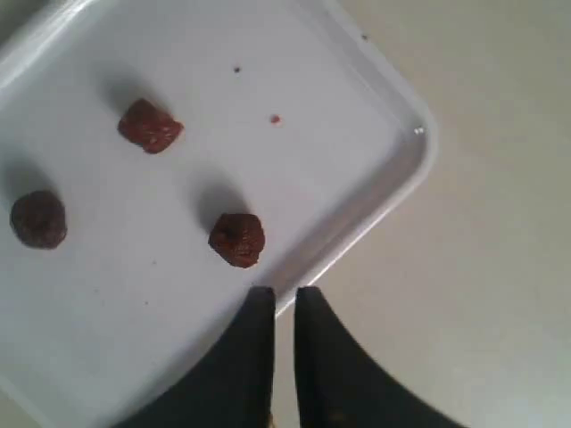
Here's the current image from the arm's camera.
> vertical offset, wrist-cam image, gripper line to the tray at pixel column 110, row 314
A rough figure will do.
7 cm down
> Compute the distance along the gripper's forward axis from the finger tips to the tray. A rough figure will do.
roughly 10 cm
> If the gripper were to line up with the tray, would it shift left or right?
left
